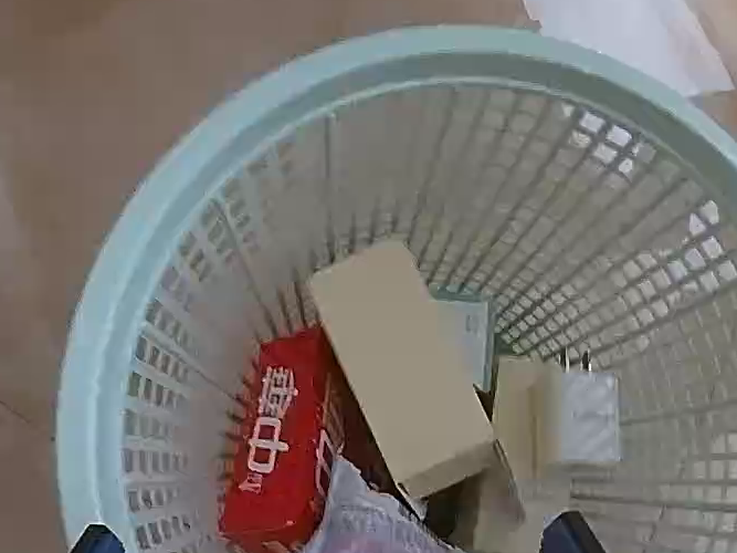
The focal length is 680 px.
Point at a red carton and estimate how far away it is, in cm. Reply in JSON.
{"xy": [276, 456], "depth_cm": 27.3}
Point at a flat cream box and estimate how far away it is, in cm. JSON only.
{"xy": [401, 376], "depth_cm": 27.0}
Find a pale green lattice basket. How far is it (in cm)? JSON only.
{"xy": [101, 355], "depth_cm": 16.7}
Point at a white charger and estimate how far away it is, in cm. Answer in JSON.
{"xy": [577, 406], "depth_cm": 30.4}
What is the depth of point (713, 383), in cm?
24.2
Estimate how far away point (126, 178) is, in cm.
41.6
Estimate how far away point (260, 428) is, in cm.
27.9
